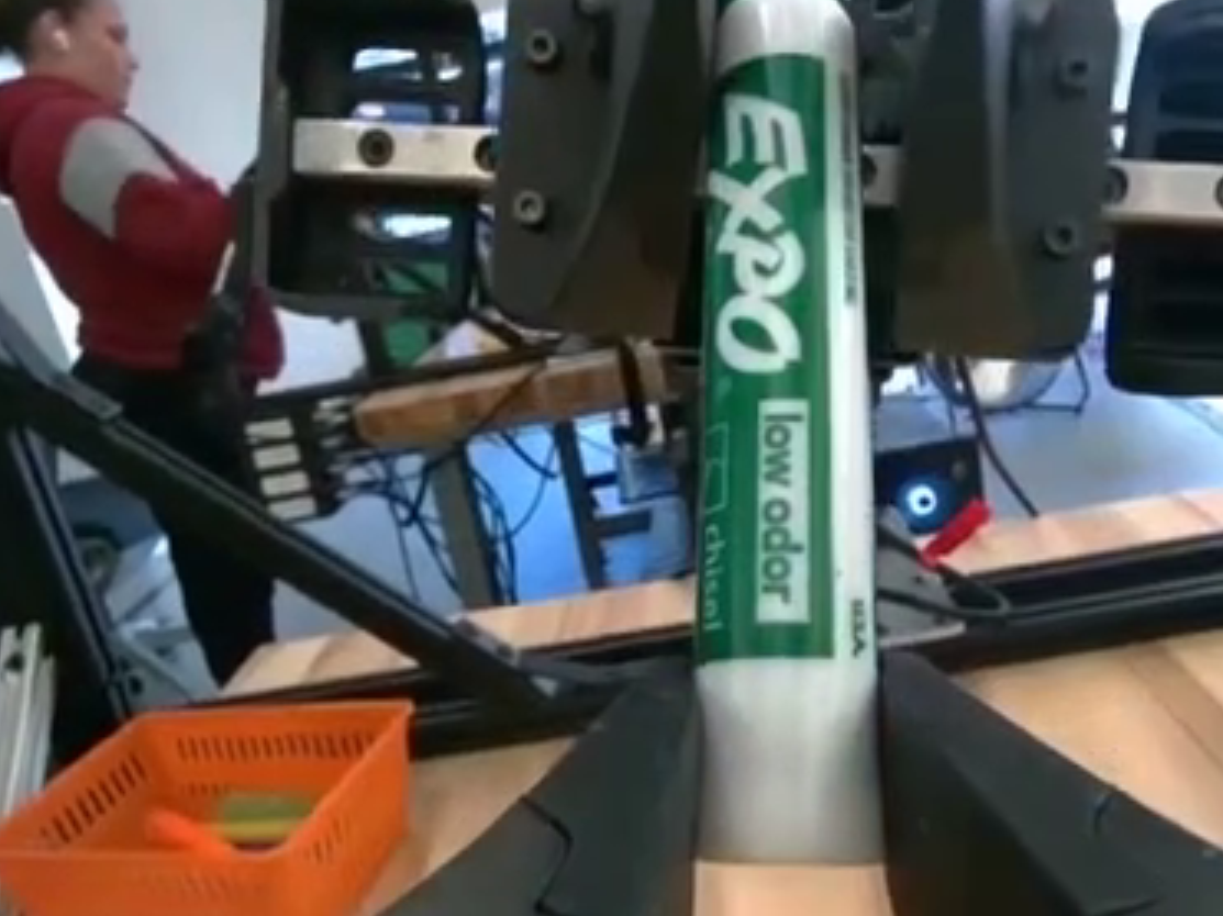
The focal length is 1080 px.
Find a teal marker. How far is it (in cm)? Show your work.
Position in the image: (789, 413)
Edge pixels: (707, 407), (869, 403)
Apparent size = √((869 − 707)² + (407 − 403)²) = 162 px
True size ≈ 1.6 cm
Distance from the camera = focal length × true size ÷ apparent size = 1080 × 1.6 ÷ 162 = 10.7 cm
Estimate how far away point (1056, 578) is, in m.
0.570
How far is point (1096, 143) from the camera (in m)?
0.155
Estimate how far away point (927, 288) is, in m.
0.140
